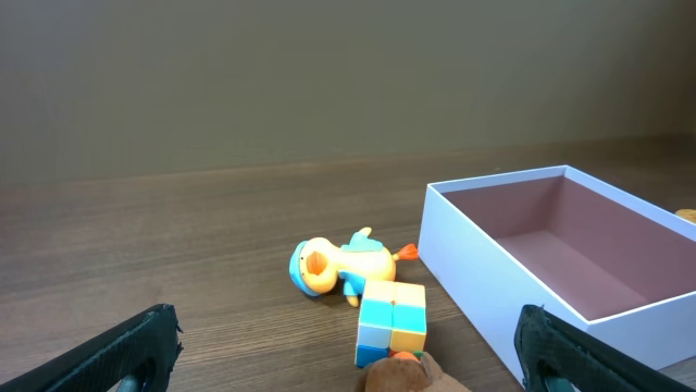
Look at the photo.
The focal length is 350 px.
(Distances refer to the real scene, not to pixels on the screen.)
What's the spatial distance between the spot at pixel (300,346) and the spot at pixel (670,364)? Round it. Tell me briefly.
roughly 29cm
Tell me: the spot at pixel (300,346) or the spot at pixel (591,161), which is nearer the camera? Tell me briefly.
The spot at pixel (300,346) is closest.
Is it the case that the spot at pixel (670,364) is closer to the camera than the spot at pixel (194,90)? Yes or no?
yes
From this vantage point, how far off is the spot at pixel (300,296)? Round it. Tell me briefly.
About 34cm from the camera.
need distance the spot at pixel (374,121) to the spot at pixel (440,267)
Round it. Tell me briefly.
35cm or so.
